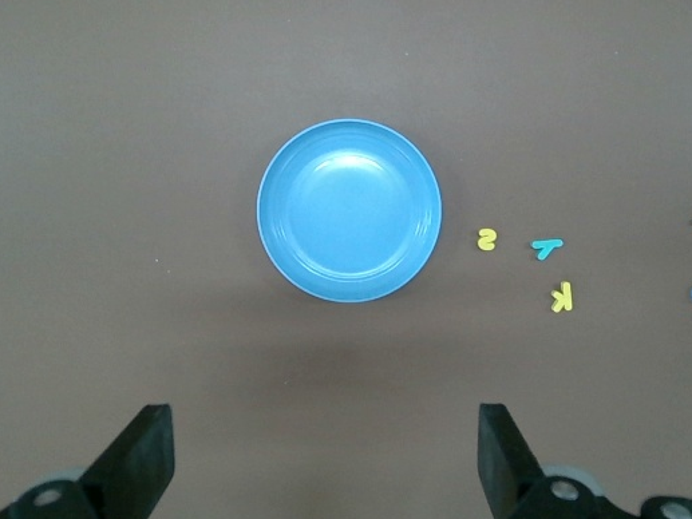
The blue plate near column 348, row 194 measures 7.7 inches across.
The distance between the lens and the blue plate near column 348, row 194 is 22.5 inches.
